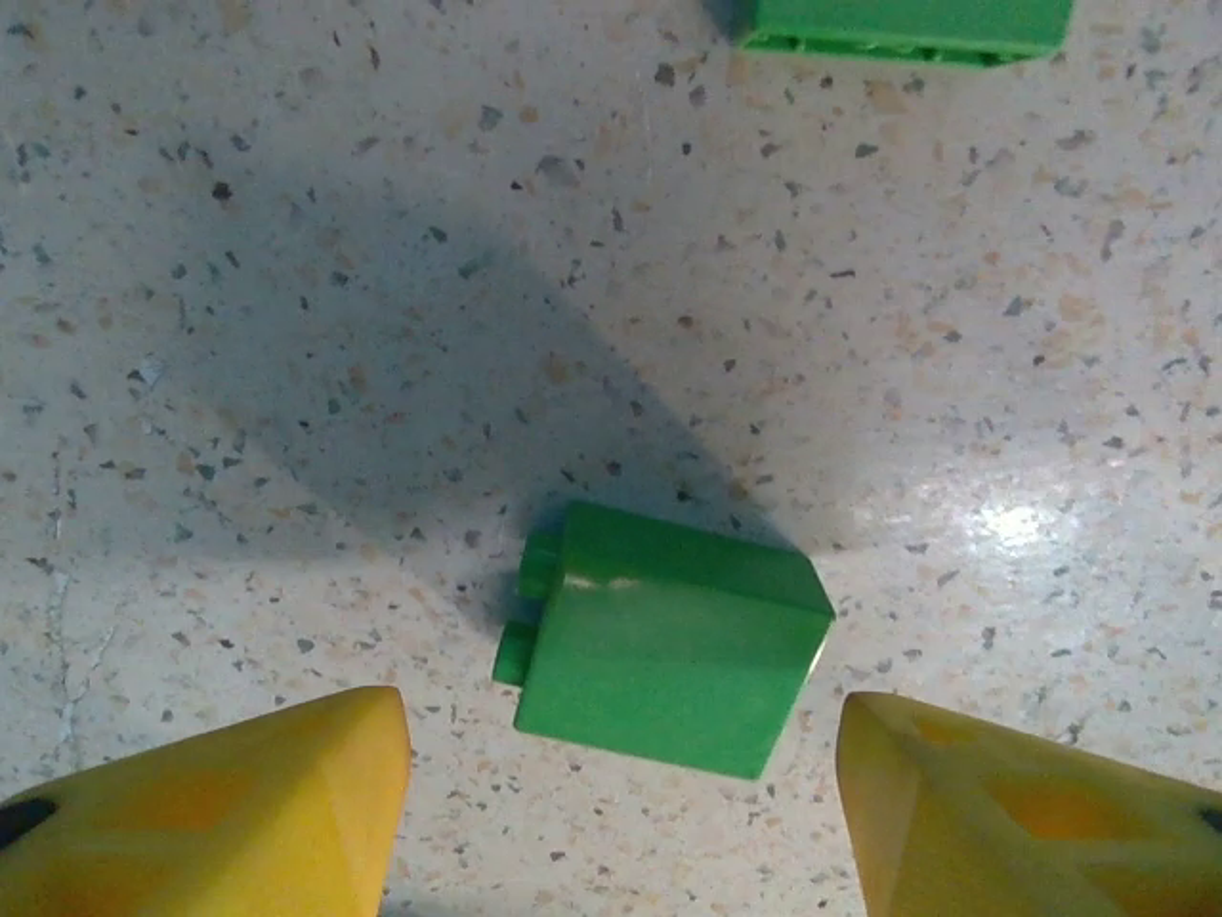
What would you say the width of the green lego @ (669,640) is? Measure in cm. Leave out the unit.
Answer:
4.5
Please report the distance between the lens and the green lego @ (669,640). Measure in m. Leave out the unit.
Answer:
0.102
